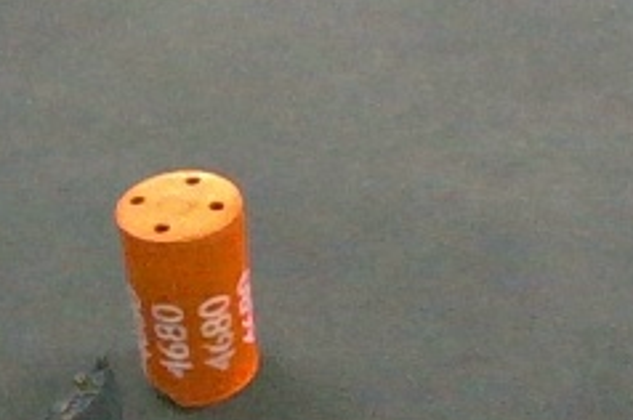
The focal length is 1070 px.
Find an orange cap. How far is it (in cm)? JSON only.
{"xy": [192, 285], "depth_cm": 38.0}
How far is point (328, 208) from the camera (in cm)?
53.8
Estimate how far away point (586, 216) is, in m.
0.538
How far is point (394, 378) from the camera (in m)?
0.428
